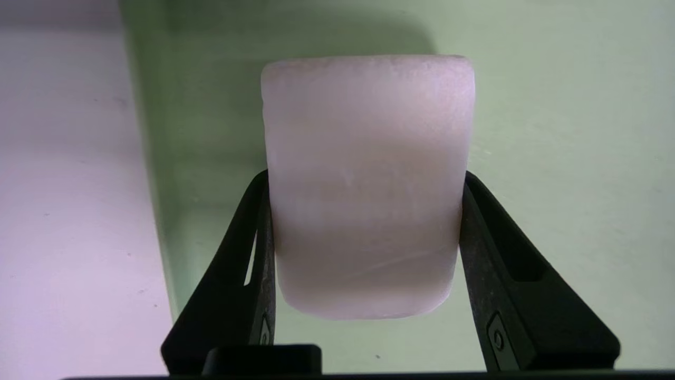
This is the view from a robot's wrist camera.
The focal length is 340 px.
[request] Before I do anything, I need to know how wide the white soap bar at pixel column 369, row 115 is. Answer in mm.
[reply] 59mm
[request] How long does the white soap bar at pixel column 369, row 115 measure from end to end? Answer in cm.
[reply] 8.4cm
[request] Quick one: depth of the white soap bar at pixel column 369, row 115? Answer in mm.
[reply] 96mm
